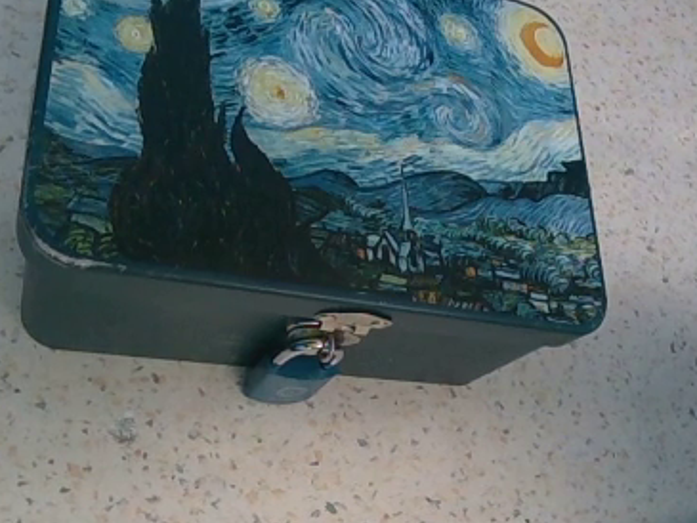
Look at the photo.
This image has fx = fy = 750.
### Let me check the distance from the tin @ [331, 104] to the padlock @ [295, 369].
3.2 inches

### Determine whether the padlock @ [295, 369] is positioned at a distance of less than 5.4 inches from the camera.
no

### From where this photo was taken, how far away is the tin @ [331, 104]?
8.7 inches

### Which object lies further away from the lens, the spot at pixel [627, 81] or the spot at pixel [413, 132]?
the spot at pixel [627, 81]

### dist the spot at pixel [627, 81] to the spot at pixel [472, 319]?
10.5 inches

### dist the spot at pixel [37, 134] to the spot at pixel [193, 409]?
4.1 inches

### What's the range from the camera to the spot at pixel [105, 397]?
9.2 inches

